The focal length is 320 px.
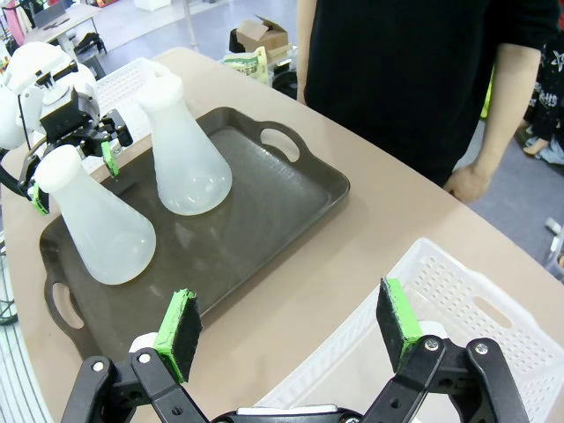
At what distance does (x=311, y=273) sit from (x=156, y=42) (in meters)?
4.103

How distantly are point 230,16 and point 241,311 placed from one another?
416.2cm

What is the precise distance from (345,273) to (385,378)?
0.420 feet

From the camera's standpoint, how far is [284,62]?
2132 millimetres

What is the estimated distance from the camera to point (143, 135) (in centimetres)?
53.0

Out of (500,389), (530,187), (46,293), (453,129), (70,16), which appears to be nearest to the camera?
(500,389)

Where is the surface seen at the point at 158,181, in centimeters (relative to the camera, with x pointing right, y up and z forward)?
(-16.0, 4.8, 38.9)

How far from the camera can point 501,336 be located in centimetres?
26.0

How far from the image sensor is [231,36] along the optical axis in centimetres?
215.4

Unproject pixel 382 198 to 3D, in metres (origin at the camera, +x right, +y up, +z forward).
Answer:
(0.136, 0.026, 0.419)

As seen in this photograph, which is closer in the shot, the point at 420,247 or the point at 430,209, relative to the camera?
the point at 420,247

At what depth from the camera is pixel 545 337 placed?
0.700 feet

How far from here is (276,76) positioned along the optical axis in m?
2.160

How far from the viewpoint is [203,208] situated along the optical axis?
40.3 cm

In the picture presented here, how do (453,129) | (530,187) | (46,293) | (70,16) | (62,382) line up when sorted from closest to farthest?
(62,382)
(46,293)
(453,129)
(530,187)
(70,16)

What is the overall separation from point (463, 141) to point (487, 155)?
5.1 cm

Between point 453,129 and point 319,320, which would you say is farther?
point 453,129

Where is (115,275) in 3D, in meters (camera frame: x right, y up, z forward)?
(-0.202, -0.069, 0.345)

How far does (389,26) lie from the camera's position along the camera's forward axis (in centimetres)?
38.4

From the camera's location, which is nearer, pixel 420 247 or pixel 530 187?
pixel 420 247

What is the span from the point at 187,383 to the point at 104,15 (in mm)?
6850

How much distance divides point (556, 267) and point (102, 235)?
159.8 centimetres

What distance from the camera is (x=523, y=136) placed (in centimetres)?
165.8
